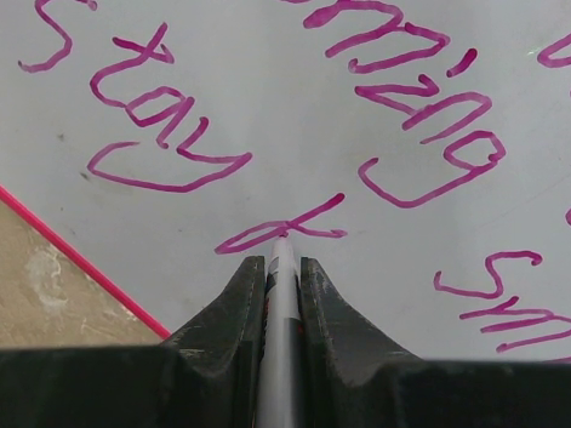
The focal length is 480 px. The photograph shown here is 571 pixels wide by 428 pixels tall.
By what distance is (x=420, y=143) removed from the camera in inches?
5.91

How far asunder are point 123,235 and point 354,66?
0.388 feet

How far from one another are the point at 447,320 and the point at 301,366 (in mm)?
108

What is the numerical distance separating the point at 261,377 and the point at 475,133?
100mm

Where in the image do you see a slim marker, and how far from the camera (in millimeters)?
(279,386), 85 millimeters

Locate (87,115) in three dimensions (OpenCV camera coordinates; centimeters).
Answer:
(-7.2, -3.6, 17.3)

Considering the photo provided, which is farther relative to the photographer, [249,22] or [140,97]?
[140,97]

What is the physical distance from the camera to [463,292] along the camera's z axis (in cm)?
17.5

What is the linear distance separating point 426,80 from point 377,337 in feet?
0.277

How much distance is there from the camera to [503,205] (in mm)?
154

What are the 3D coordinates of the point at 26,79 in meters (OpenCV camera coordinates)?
(-0.094, -0.049, 0.172)

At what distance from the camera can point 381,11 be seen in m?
0.134

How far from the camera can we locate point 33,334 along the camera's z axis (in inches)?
9.99

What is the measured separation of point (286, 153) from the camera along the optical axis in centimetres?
16.2

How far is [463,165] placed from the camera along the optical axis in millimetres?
151

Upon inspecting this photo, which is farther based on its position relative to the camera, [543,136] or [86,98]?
[86,98]

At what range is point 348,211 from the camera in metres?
0.169
